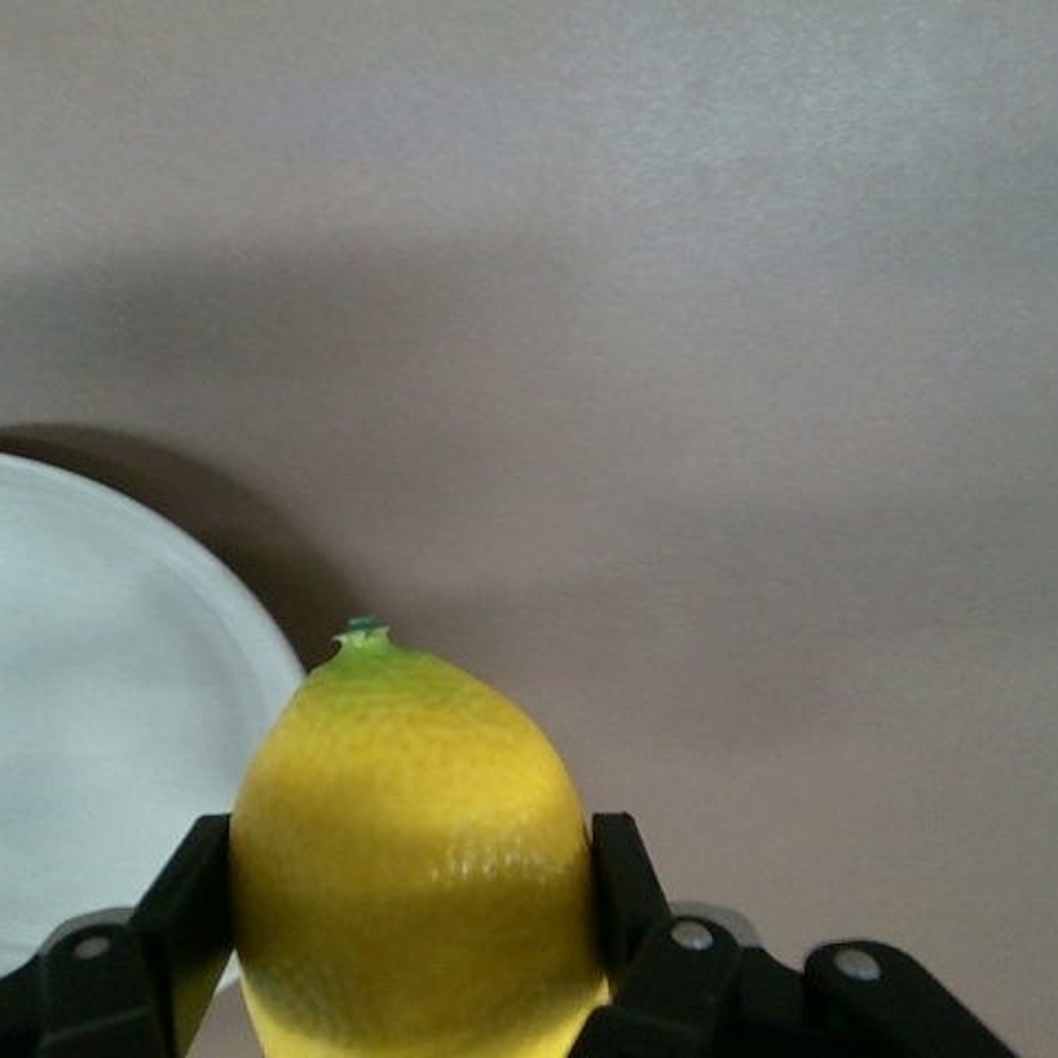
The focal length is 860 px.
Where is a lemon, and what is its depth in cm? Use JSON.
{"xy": [415, 904], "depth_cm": 12.0}
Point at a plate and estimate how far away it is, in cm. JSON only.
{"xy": [18, 677], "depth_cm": 25.7}
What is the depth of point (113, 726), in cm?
26.2
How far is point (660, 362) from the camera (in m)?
0.233
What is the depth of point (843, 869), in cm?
28.9
